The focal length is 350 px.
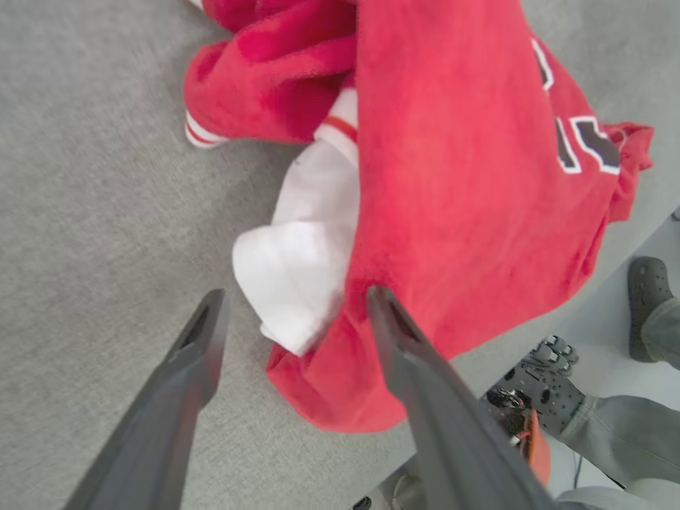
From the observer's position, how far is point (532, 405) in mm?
552

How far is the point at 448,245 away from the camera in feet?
0.379

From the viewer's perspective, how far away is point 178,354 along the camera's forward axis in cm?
7.7

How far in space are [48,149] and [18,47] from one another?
35 mm

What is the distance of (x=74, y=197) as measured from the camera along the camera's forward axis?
0.362 ft

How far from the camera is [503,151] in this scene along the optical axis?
117mm

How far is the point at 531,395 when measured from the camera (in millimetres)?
547

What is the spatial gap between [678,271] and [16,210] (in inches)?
51.40

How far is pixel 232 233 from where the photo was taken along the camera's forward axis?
5.36 inches

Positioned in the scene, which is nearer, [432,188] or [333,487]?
[432,188]

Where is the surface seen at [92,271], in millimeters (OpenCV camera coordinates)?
(-90, 6, 116)

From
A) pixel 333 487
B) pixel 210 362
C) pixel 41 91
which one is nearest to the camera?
pixel 210 362

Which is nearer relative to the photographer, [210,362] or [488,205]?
[210,362]

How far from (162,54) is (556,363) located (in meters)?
0.601

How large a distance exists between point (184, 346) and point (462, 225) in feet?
0.295

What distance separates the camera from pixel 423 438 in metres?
0.069

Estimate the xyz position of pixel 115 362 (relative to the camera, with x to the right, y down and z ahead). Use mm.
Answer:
(-86, 42, 124)

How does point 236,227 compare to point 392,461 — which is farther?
point 392,461

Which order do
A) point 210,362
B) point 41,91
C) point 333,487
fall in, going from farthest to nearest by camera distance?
point 333,487 → point 41,91 → point 210,362

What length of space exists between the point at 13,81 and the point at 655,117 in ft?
1.315

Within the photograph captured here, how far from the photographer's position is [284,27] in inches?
4.06

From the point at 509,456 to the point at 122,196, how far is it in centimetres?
13.2

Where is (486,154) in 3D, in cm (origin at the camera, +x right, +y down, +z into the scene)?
(4.6, -3.2, 11.3)
